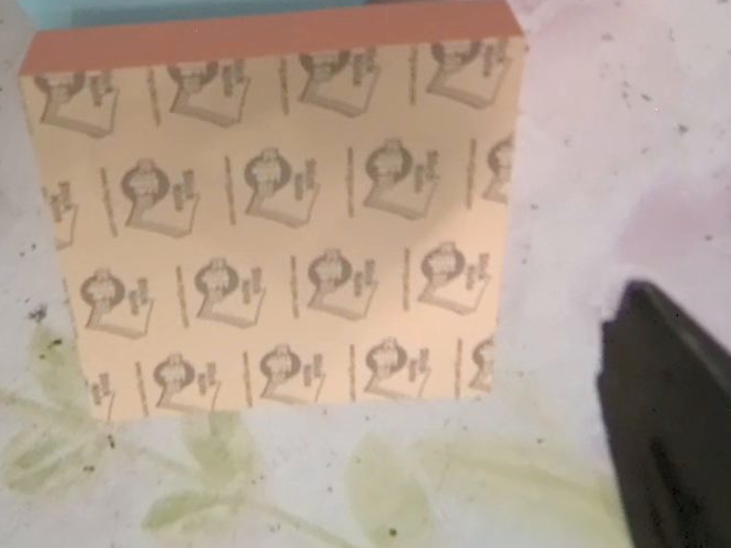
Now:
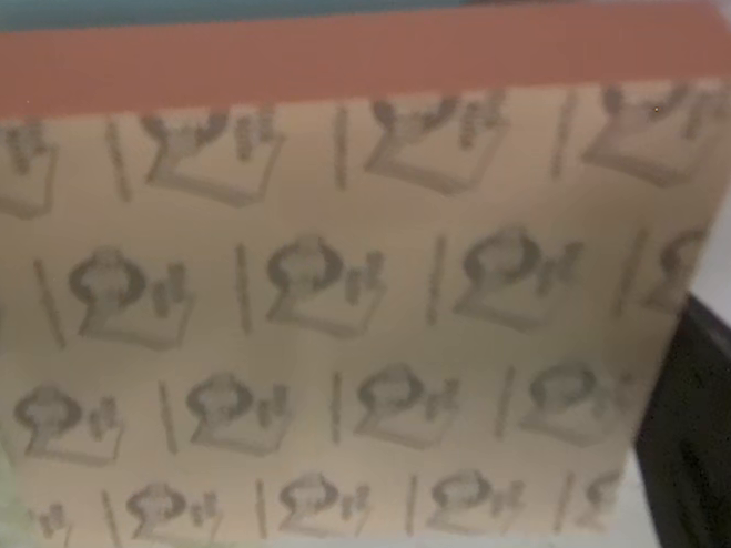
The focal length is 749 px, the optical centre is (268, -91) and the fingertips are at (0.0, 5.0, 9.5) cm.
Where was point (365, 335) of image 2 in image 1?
[309, 225]
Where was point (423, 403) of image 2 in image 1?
[352, 280]
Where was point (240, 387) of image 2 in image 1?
[230, 269]
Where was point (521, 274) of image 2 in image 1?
[403, 175]
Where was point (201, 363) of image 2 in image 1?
[204, 249]
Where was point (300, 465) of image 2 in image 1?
[272, 336]
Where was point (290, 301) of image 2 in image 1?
[259, 198]
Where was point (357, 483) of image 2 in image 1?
[313, 352]
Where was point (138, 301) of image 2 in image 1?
[164, 199]
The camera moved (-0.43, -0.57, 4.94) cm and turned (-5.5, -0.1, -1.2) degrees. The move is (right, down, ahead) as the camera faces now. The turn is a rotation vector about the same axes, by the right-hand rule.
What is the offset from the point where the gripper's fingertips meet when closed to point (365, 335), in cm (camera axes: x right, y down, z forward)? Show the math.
In image 1: (309, 225)
Lens distortion: small
Corrected for the turn = (309, 225) rotated by (5.5, 0.1, 1.2) degrees = (303, 144)
Parallax in y = 144 - 335 = -191 px
Pixels from centre = 144 - (-91) = 235 px
Depth = (focal length * move down - pixels from centre * move ahead) / parallax = (749 * (-0.57) - 235 * 4.94) / (-191) = (-426.93 - 1160.9) / (-191) = -1587.83 / (-191) = 8.3 cm
Right of the camera ≈ 1.1 cm
Down from the camera ≈ 4.4 cm
From the fingertips = (right, down, depth) - fingertips = (1.1, 4.4, 8.3) - (0.0, 5.0, 9.5) = (1.1, -0.6, -1.2) cm
Between the fingers? maybe
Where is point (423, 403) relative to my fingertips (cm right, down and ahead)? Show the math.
In image 1: (352, 280)
Lens distortion: small
Corrected for the turn = (352, 280) rotated by (5.5, 0.1, 1.2) degrees = (343, 196)
Parallax in y = 196 - 403 = -207 px
Pixels from centre = 196 - (-91) = 287 px
Depth = (focal length * move down - pixels from centre * move ahead) / parallax = (749 * (-0.57) - 287 * 4.94) / (-207) = (-426.93 - 1417.78) / (-207) = -1844.71 / (-207) = 8.9 cm
Right of the camera ≈ 1.9 cm
Down from the camera ≈ 5.5 cm
From the fingertips = (right, down, depth) - fingertips = (1.9, 5.5, 8.9) - (0.0, 5.0, 9.5) = (1.9, 0.5, -0.6) cm
Between the fingers? yes
